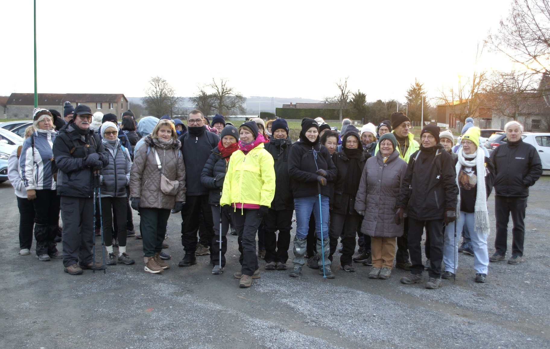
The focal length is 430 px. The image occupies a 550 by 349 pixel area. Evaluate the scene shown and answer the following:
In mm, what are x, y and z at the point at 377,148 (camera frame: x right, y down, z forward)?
(1437, -362, 5988)

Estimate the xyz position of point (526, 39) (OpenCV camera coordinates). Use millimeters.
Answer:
(12506, -6753, 21250)

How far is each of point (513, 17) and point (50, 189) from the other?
23.1 meters

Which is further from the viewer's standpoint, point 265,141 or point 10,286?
point 265,141

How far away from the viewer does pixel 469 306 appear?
462 cm

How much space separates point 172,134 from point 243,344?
314 centimetres

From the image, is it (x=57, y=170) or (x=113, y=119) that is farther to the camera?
(x=113, y=119)

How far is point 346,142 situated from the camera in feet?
19.2

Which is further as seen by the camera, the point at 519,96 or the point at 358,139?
the point at 519,96

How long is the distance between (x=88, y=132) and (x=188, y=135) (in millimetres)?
1306

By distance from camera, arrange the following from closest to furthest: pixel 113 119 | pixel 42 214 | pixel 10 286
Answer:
pixel 10 286 < pixel 42 214 < pixel 113 119

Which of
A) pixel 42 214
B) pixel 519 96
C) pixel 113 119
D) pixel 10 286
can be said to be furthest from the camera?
pixel 519 96

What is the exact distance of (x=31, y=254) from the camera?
21.0 feet

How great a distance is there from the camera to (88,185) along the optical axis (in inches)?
220

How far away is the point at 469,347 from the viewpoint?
3686 millimetres

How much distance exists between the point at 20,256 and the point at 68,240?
4.36 feet

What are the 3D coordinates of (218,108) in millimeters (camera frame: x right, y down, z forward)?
(-8677, -10213, 65812)

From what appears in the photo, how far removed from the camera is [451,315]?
4383 millimetres

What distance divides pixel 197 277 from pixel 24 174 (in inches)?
112

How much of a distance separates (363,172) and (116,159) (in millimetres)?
3475

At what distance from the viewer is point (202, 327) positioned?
4051mm

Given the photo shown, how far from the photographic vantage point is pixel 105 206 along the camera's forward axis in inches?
238

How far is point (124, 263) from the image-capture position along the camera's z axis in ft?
19.9
